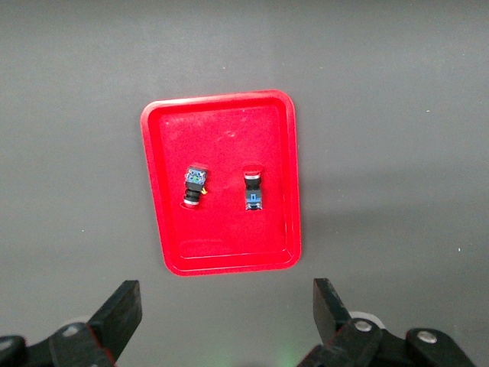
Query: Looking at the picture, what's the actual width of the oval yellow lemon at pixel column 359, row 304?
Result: This photo doesn't show any oval yellow lemon.
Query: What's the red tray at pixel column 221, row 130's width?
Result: roughly 27.1 cm
